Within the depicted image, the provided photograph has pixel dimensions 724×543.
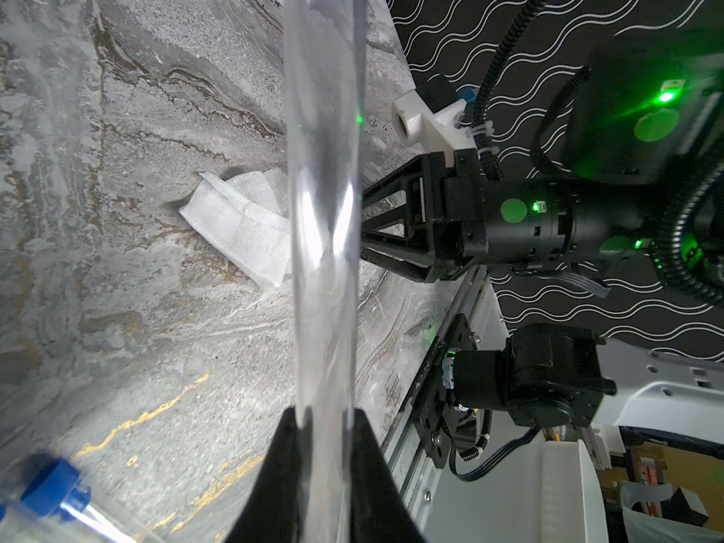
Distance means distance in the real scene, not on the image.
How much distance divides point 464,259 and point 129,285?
197 millimetres

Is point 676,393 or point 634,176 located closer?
point 634,176

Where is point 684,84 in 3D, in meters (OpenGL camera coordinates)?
(0.145, 0.080, -0.152)

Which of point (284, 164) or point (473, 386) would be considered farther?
point (473, 386)

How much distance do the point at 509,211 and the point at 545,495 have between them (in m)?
0.586

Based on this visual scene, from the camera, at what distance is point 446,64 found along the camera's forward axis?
1.764 feet

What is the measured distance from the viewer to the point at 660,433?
309mm

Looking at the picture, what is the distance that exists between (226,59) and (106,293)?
0.180 meters

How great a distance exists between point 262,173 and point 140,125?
8.4 centimetres

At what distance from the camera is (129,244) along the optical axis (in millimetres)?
146

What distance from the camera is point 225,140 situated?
203 mm

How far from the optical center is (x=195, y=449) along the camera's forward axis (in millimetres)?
159

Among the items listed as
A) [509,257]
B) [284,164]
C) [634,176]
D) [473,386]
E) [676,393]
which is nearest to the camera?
[634,176]

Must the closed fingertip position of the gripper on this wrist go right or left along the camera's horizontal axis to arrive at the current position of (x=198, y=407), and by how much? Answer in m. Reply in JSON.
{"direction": "left", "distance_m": 0.081}

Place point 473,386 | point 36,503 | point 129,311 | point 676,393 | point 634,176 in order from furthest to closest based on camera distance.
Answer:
point 473,386 > point 676,393 > point 634,176 > point 129,311 > point 36,503

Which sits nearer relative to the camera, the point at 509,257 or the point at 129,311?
the point at 129,311

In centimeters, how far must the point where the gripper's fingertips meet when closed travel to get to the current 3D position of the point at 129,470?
11.3

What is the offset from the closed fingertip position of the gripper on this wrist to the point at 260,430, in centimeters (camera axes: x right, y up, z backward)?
(-5.5, -4.9, -9.6)

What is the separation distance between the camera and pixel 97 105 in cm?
14.2

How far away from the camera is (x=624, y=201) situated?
19.8 centimetres

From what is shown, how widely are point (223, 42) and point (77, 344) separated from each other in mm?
216

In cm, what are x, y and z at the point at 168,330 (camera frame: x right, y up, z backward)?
(-10.6, -3.0, -15.6)

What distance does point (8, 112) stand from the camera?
0.114m

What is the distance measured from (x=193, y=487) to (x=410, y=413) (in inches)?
8.96

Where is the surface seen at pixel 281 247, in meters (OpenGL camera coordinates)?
(-0.064, 0.018, -0.229)

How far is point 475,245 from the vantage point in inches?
7.84

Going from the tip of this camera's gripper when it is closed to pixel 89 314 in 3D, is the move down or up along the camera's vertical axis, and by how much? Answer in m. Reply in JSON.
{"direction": "up", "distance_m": 0.027}
